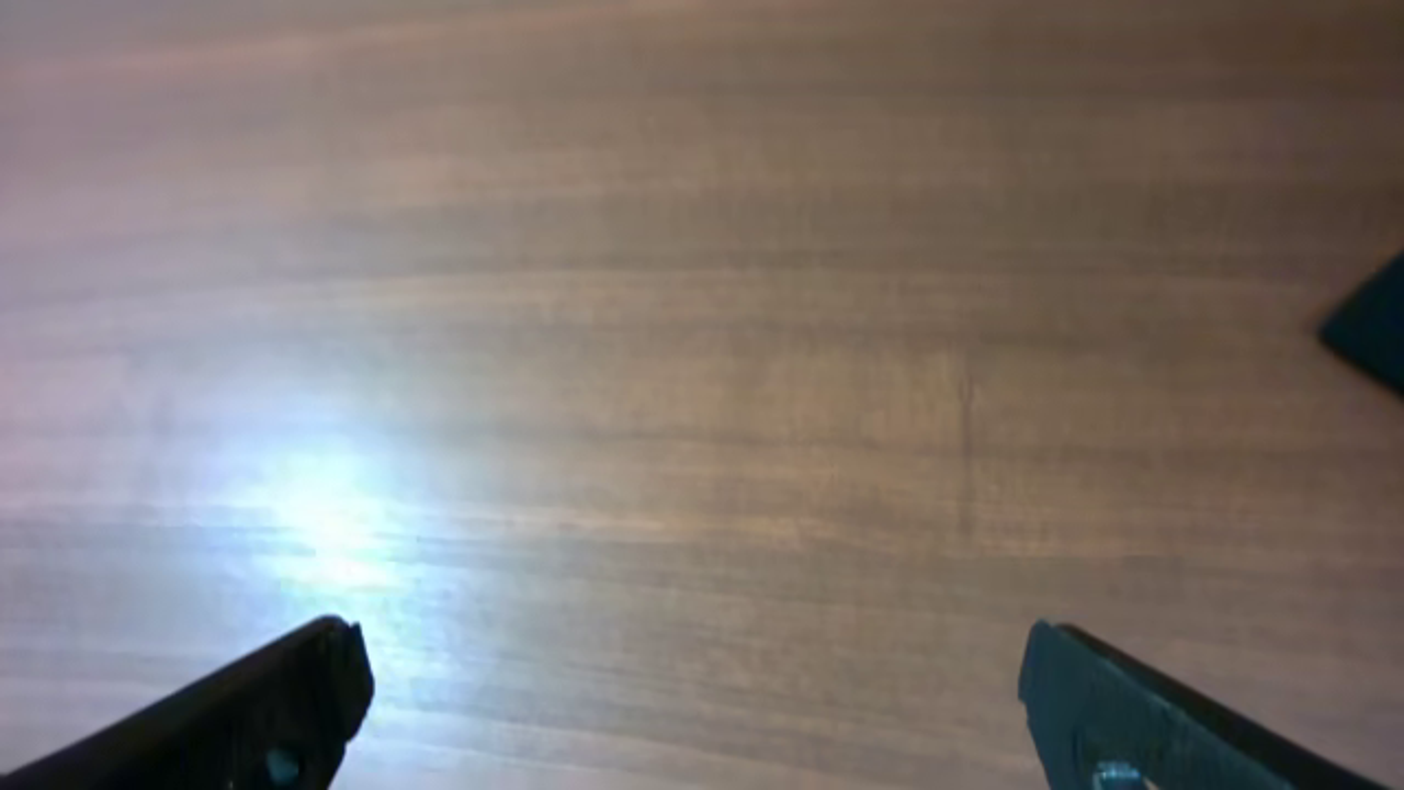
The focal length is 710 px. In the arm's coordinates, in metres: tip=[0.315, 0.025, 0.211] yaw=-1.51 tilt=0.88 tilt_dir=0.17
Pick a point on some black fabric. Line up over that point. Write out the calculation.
Black fabric: pixel (1363, 332)
Going straight down, the gripper lands at: (764, 706)
Gap right in the picture ≈ 0.276 m
Gap up in the picture ≈ 0.154 m
Picture right, in the arm's axes = (cos(yaw), sin(yaw)) = (cos(-1.51), sin(-1.51)) = (0.061, -0.998)
Picture up, in the arm's axes = (-sin(yaw), cos(yaw)) = (0.998, 0.061)
Move = gap right × picture right + gap up × picture up = 0.276 × (0.061, -0.998) + 0.154 × (0.998, 0.061) = (0.171, -0.266) m
New position = tip + move = (0.315, 0.025) + (0.171, -0.266) = (0.486, -0.241) m
Distance to move = √(0.171² + (-0.266)²) = 0.316 m
Lined up before moving (within 0.02 m)? 0.316 ≥ 0.02, so no
